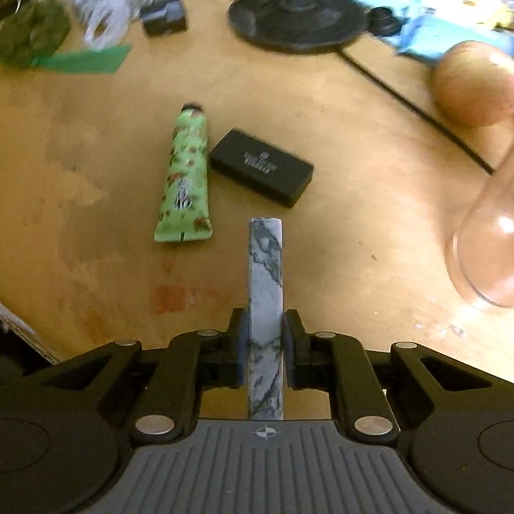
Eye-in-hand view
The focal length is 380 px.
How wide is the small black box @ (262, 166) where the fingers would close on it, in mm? 35 mm.
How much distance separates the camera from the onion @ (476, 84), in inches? 9.6 in.
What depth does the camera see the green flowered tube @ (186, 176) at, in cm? 24.6 cm.
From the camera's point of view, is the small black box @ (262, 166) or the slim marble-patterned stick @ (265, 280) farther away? The small black box.
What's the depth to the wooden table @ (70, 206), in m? 0.258 m.
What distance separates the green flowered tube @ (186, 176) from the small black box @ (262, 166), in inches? 2.0 in.
